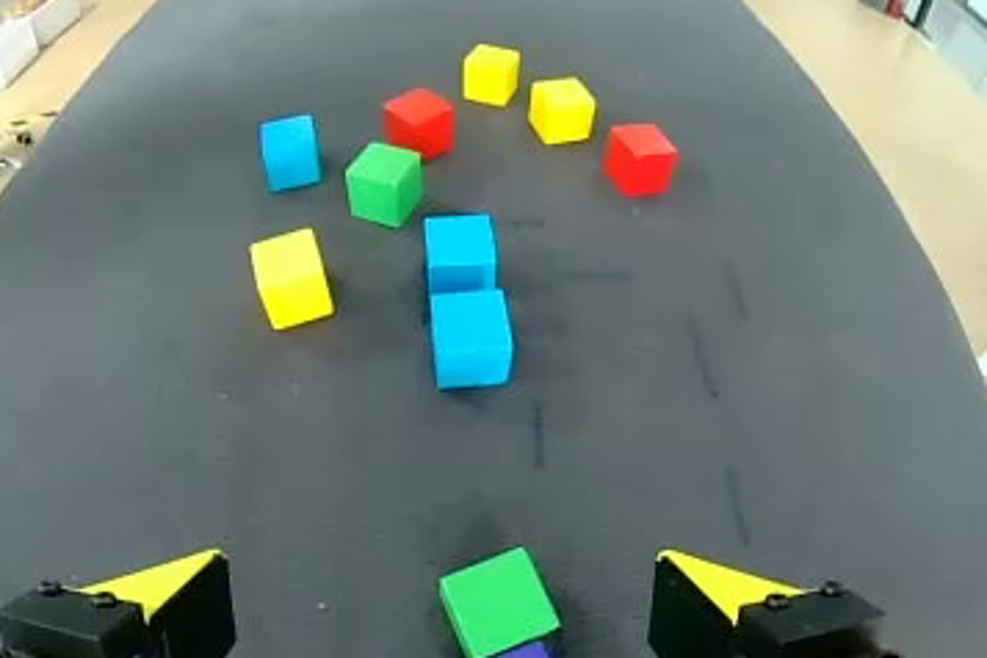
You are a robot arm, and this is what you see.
1. Which direction, as seen by the camera, would carry the blue cube @ (474, 327) away from the yellow cube @ (288, 264) rather than toward it: left or right?
A. left B. right
B. right
2. Does nudging the blue cube @ (474, 327) on its left side, as the camera sees it, move it farther or closer, relative to the yellow cube @ (288, 264)?
A. farther B. closer
A. farther
